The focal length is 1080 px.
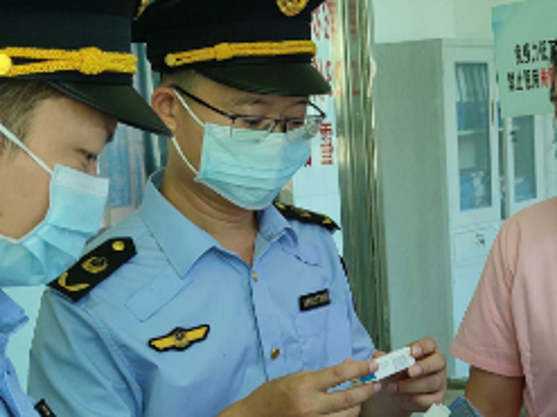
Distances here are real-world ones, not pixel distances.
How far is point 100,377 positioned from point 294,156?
424 mm

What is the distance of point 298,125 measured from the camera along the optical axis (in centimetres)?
164

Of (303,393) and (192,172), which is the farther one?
(192,172)

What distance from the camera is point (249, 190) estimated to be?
157 centimetres

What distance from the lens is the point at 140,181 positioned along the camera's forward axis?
450 centimetres

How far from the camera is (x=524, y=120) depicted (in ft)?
17.7

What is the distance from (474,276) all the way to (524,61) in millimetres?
2804

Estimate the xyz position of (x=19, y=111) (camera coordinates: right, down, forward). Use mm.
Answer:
(-215, -80, 947)

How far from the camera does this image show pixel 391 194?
514 centimetres

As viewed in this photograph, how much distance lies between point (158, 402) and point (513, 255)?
58cm

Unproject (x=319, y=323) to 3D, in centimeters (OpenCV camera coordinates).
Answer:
(6, 18, 168)

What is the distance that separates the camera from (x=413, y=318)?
450cm

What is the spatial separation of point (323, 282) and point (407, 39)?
3595mm

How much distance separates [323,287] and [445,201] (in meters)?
3.26

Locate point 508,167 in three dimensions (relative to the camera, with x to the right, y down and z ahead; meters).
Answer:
(1.04, -0.18, 4.80)

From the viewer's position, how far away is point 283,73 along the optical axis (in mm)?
1611

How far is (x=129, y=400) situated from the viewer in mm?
1477

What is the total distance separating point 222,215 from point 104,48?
64 cm

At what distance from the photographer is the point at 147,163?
450 cm
